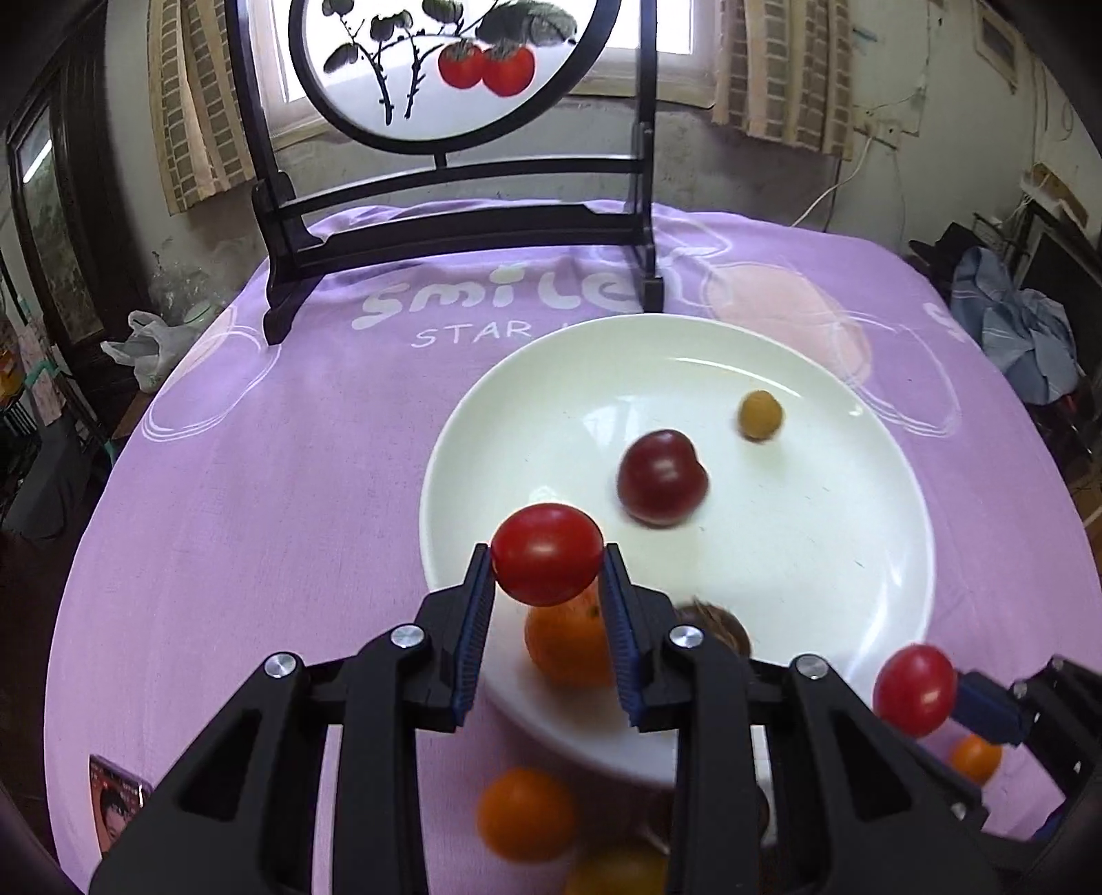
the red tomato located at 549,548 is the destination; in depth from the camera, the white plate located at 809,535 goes closer
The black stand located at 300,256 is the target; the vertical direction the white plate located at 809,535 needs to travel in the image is up.
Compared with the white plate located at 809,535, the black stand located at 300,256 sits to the left in the photo.
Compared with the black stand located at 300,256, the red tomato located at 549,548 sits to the right in the photo.
